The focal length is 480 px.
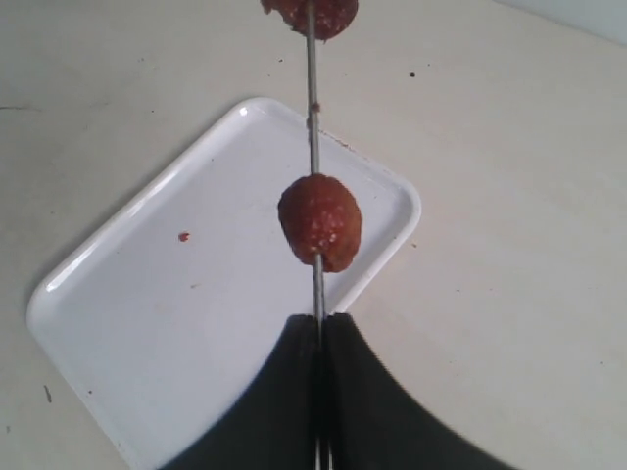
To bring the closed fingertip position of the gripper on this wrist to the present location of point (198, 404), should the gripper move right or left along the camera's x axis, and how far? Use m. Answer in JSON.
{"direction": "left", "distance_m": 0.075}

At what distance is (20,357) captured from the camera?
355mm

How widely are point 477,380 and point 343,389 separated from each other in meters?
0.242

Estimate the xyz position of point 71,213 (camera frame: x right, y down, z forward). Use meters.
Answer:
(-0.203, -0.002, 0.411)

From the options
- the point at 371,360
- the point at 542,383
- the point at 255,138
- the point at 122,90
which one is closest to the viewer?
the point at 371,360

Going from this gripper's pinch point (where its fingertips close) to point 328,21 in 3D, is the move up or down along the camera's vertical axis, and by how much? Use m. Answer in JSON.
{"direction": "up", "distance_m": 0.084}

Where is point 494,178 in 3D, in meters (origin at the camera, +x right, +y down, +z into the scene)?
(0.134, -0.027, 0.357)

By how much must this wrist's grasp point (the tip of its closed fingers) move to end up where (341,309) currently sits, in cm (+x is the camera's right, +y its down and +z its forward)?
(1.8, 2.9, 20.1)

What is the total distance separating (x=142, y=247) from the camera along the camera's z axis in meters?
0.380

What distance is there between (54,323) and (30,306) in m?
0.022

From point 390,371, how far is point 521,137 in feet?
0.666

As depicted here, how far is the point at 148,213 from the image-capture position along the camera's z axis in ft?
1.291

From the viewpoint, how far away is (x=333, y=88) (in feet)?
1.402

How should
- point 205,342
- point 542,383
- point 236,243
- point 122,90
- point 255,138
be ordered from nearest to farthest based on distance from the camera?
point 542,383 < point 205,342 < point 236,243 < point 255,138 < point 122,90

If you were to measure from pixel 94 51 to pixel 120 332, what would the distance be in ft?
1.034

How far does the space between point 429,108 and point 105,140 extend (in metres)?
0.291

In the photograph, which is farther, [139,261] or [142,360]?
[139,261]

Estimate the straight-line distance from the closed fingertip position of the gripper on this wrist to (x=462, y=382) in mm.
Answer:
207

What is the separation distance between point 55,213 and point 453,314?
33.2 centimetres

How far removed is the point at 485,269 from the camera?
1.068ft

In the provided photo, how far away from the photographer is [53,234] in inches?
15.90

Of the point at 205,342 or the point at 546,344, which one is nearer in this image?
the point at 546,344

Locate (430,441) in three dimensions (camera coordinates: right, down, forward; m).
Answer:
(0.016, 0.031, 0.066)

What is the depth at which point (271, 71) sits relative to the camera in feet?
1.478

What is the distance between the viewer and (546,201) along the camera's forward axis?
0.341m

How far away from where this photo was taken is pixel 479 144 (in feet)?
1.225

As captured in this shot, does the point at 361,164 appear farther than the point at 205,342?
Yes
